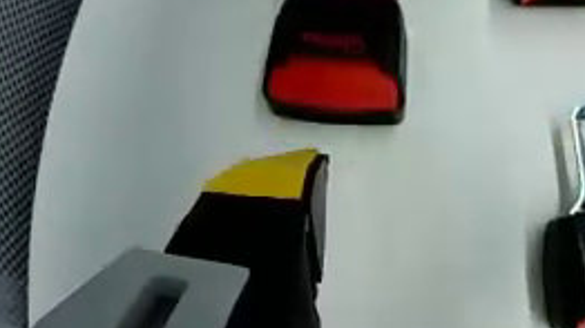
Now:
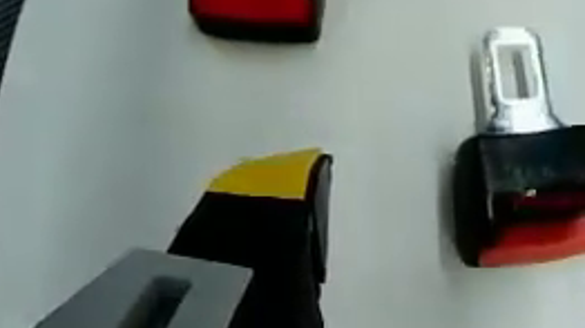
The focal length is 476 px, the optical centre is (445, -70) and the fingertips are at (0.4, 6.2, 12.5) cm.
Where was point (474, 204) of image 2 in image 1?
[569, 279]
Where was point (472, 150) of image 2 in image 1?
[565, 228]
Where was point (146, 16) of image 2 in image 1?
[204, 85]
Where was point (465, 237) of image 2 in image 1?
[555, 307]
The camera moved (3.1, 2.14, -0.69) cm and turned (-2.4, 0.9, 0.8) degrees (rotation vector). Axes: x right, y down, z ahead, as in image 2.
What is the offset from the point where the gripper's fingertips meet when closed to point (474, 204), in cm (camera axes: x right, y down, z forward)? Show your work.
Match in image 1: (569, 279)
Lens distortion: too large to triangulate
Depth ≈ 13.2 cm
Right of the camera ≈ 0.9 cm
Down from the camera ≈ 8.6 cm
Offset = (right, down, depth) - fingertips = (0.9, 8.6, 13.2) - (0.4, 6.2, 12.5) = (0.5, 2.4, 0.7) cm
If I closed now, would that point be between the fingertips? no
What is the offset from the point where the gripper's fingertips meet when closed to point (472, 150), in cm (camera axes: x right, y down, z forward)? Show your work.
Match in image 1: (565, 228)
Lens distortion: too large to triangulate
Depth ≈ 14.4 cm
Right of the camera ≈ 0.9 cm
Down from the camera ≈ 7.2 cm
Offset = (right, down, depth) - fingertips = (0.9, 7.2, 14.4) - (0.4, 6.2, 12.5) = (0.5, 1.0, 1.9) cm
If I closed now, would that point be between the fingertips? no
